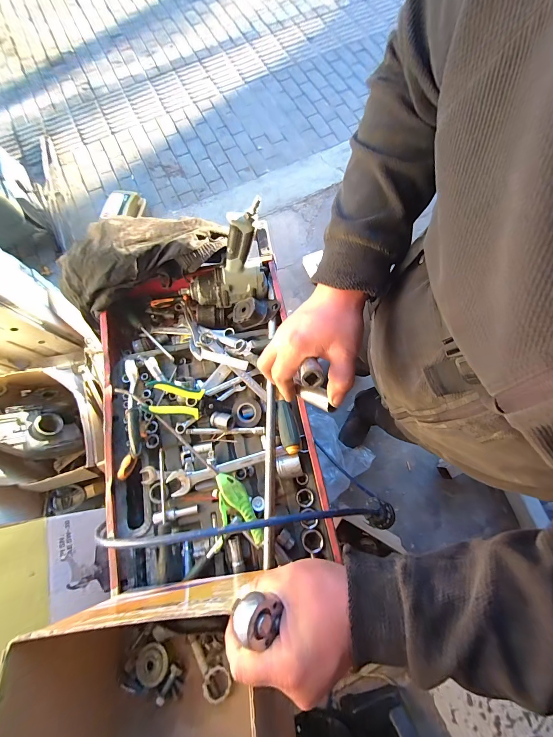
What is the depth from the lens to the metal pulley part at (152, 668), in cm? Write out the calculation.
Opposite edges: (152, 641), (152, 689)
True span parallel to the image plane ≈ 6.7 cm
Span in pixels = 689 - 641 = 48 px
Focal length ≈ 300 px
Depth = focal length * true span / span in pixels = 300 * 6.7 / 48 = 41.9 cm
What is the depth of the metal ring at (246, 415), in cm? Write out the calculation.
Opposite edges: (231, 413), (261, 413)
True span parallel to the image plane ≈ 5.8 cm
Span in pixels = 261 - 231 = 30 px
Depth = focal length * true span / span in pixels = 300 * 5.8 / 30 = 58.0 cm
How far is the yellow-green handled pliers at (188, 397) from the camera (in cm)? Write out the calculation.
Opposite edges: (147, 404), (224, 411)
True span parallel to the image plane ≈ 14.8 cm
Span in pixels = sqrt((224 - 147)^2 + (411 - 404)^2) = 77 px
Depth = focal length * true span / span in pixels = 300 * 14.8 / 77 = 57.7 cm
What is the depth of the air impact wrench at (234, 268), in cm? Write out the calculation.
Opposite edges: (259, 197), (199, 304)
True span parallel to the image plane ≈ 24.5 cm
Span in pixels = sqrt((259 - 199)^2 + (304 - 197)^2) = 123 px
Depth = focal length * true span / span in pixels = 300 * 24.5 / 123 = 59.8 cm
